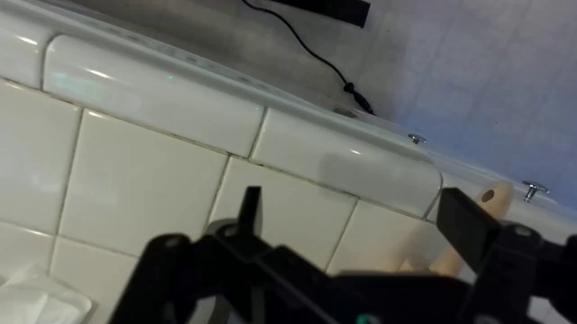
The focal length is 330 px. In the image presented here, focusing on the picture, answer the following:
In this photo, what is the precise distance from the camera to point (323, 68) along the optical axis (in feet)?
3.440

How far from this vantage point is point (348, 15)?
3.283 ft

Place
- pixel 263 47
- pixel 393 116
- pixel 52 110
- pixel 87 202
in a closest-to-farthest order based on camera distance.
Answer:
pixel 52 110 → pixel 87 202 → pixel 263 47 → pixel 393 116

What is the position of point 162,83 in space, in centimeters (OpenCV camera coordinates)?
(-9.3, -5.8, 24.1)

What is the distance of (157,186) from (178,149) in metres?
0.036

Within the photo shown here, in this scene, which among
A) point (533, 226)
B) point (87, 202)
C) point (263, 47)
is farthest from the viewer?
point (263, 47)

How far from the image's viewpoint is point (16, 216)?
264mm

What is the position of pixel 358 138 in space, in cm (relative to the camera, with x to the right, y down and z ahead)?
(5.7, -2.0, 27.5)

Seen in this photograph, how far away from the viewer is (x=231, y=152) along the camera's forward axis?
260 mm

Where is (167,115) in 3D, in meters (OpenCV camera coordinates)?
(-0.091, -0.035, 0.248)

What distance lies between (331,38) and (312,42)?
6.1cm

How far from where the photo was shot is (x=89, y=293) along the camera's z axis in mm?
288

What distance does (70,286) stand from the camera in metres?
0.283

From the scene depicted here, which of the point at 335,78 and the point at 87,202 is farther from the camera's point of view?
the point at 335,78

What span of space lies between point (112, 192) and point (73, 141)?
48 mm

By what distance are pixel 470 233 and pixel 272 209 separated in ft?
0.550

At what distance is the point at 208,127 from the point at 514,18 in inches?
45.41

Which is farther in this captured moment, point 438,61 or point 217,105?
point 438,61

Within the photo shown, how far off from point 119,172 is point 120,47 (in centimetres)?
9.4

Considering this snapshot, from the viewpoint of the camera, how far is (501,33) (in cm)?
102.9

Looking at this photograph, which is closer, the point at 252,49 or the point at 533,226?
the point at 533,226

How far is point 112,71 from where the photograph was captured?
0.776 feet

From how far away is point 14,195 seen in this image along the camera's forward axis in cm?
25.9
